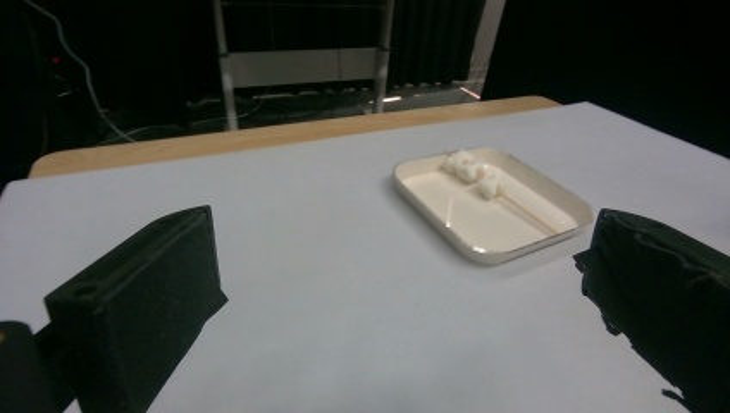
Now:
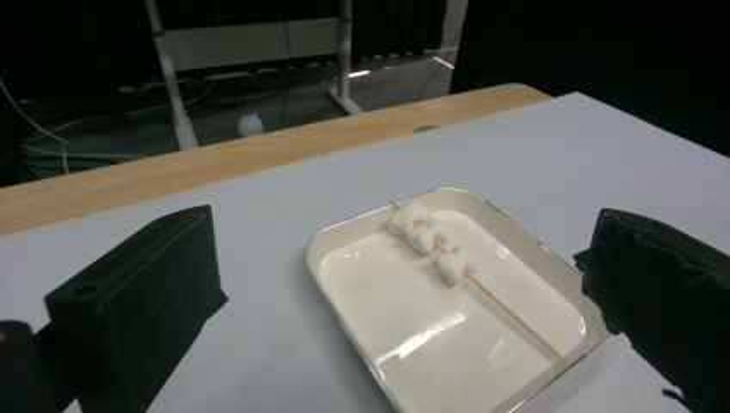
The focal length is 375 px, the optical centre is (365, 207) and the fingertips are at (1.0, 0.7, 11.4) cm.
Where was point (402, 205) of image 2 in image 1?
[453, 152]
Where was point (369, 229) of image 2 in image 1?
[431, 167]
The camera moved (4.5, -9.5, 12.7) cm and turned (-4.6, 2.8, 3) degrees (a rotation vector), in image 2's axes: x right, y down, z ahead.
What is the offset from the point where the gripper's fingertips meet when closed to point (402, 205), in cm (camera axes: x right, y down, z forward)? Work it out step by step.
Match in image 1: (453, 152)
Lens distortion: small
Without the rotation = (453, 152) rotated by (4.6, -2.8, -3) degrees = (431, 117)
Disparity in y = 117 - 205 = -88 px
Pixels from centre = 117 - 207 = -90 px
Depth = (focal length * move down - pixels from centre * move ahead) / disparity = (375 * (-9.5) - (-90) * 12.7) / (-88) = (-3562.5 - (-1143)) / (-88) = -2419.5 / (-88) = 27.5 cm
Right of the camera = (x - centre x) * depth / focal length = (402 - 365) * 27.5 / 375 = 2.7 cm
Down from the camera = (y - centre y) * depth / focal length = (205 - 207) * 27.5 / 375 = -0.1 cm
From the fingertips = (right, down, depth) - fingertips = (2.7, -0.1, 27.5) - (1.0, 0.7, 11.4) = (1.7, -0.8, 16.1) cm
Between the fingers? no
